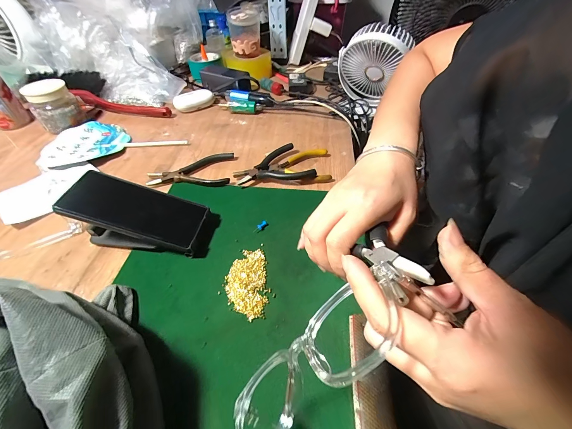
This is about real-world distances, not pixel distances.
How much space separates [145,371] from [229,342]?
77 mm

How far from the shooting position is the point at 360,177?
217 mm

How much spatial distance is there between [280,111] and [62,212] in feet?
1.452

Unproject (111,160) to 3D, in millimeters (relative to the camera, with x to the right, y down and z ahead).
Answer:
(-319, -98, 481)

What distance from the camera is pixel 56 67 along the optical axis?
0.667m

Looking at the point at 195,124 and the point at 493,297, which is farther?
the point at 195,124

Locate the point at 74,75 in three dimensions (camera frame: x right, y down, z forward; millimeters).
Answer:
(-513, -337, 635)

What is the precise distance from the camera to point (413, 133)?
0.769 ft

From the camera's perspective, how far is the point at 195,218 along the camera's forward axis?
358 mm

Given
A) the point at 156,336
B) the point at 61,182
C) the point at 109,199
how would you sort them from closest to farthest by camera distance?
1. the point at 156,336
2. the point at 109,199
3. the point at 61,182

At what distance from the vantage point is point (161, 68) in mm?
578

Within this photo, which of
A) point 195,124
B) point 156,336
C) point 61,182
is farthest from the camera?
point 195,124

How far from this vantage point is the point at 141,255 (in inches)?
13.59

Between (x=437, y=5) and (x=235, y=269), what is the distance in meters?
0.827

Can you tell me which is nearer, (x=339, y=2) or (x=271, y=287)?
(x=271, y=287)

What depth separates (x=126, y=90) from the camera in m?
0.619

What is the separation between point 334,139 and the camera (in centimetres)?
52.4

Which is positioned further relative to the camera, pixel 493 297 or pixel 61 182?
pixel 61 182

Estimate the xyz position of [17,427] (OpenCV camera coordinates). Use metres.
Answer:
(-0.170, 0.135, 0.166)

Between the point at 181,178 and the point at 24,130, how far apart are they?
0.443 meters

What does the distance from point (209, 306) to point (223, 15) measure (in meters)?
0.809

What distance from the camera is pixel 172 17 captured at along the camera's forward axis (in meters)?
0.737

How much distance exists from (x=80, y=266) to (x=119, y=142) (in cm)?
28.4
